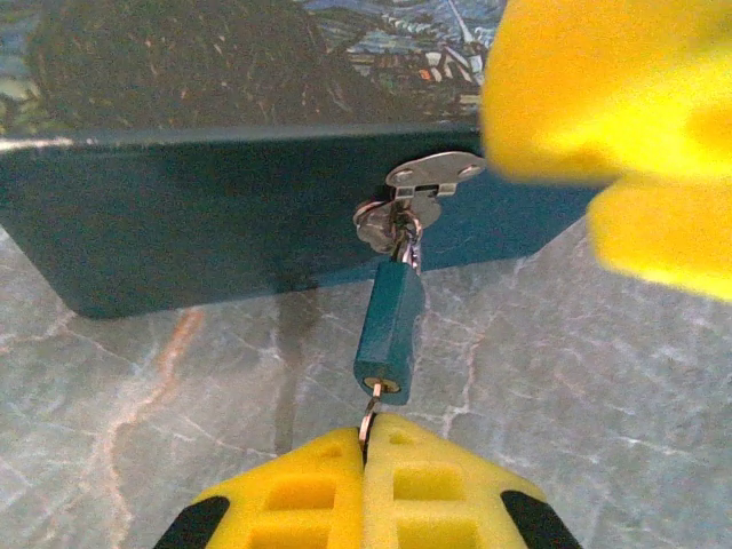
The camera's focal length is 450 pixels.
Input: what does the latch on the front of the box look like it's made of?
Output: it looks like shiny silver metal.
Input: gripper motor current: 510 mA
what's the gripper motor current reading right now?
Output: 510 mA
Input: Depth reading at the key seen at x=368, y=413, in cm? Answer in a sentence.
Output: Its depth is about 8.9 cm.
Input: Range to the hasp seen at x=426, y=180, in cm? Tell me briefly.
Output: 9.2 cm or so.
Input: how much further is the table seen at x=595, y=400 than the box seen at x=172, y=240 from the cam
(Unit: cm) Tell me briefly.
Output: By about 6.2 cm.
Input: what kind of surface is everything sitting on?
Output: a grey marbled surface
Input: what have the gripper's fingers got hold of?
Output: a key in the padlock
